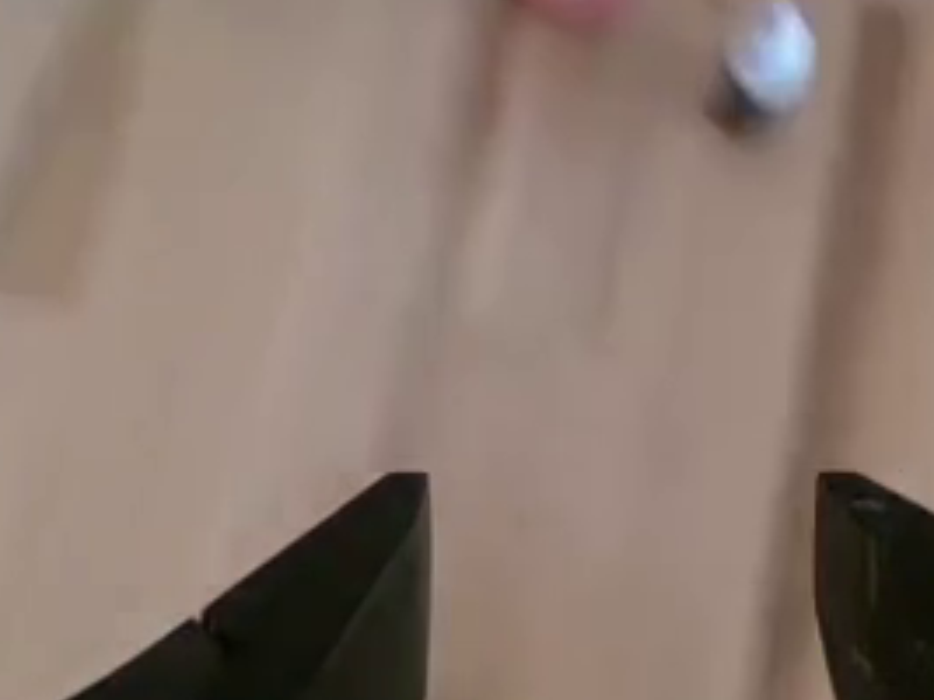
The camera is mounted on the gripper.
The white cap width?
A) 3.3 cm
B) 2.0 cm
=> B) 2.0 cm
Camera-to-white cap range?
A) 26.3 cm
B) 14.2 cm
=> A) 26.3 cm
